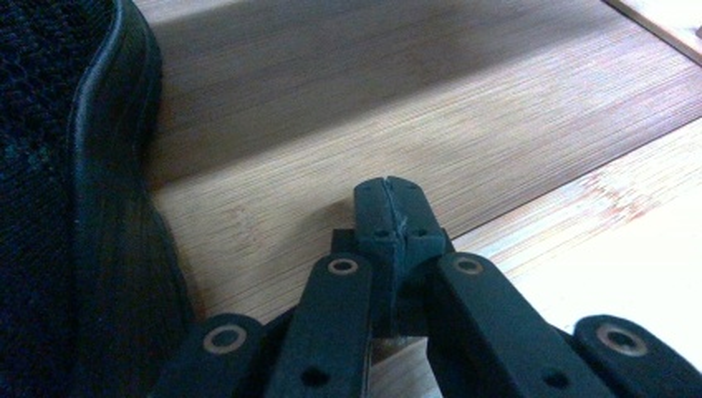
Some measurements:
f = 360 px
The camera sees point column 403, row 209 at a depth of 84 millimeters.
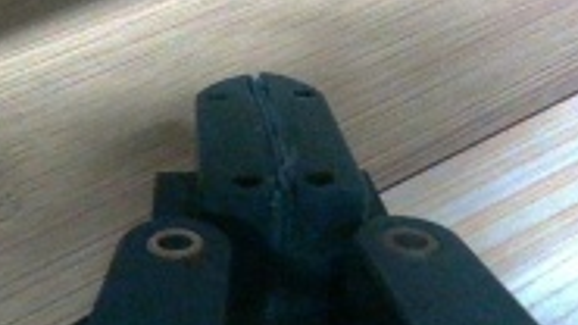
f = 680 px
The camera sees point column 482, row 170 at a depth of 124 millimeters.
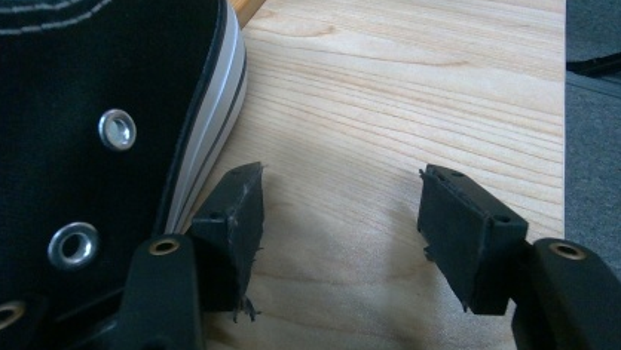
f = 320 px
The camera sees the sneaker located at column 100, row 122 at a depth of 69 millimeters.
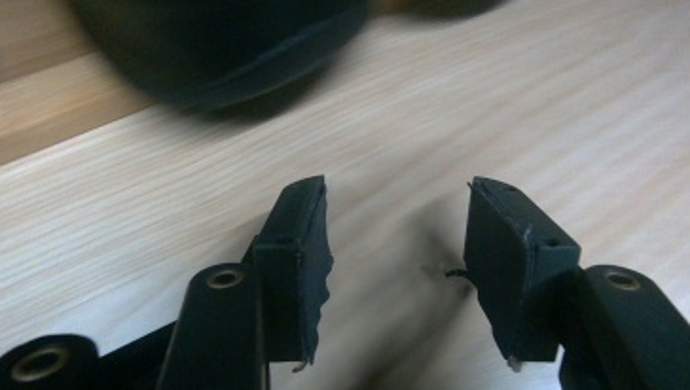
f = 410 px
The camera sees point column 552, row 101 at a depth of 139 millimeters.
